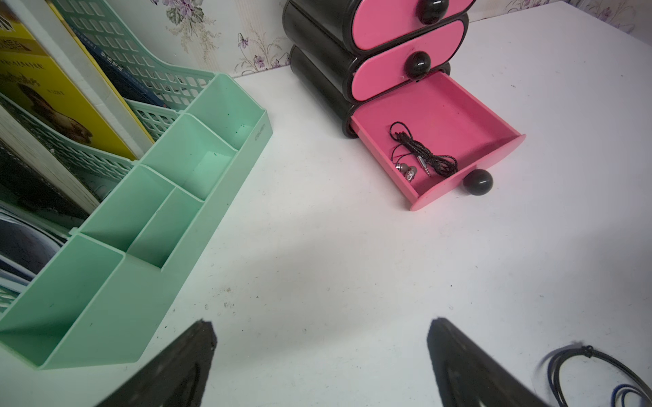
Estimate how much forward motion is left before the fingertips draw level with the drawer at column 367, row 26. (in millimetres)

roughly 217mm

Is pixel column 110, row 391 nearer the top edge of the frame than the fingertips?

no

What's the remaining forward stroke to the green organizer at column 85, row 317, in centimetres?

roughly 5.4cm

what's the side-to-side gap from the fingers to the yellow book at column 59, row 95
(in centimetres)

29.8cm left

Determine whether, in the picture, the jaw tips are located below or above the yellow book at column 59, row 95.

below

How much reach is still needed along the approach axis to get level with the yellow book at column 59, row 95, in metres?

roughly 0.221m

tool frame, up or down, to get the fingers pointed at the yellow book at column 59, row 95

up

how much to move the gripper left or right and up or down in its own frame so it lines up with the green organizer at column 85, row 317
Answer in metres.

0.178m left and 0.063m down

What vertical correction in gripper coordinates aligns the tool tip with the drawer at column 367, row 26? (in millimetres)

131mm up

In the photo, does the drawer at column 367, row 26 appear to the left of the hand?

no

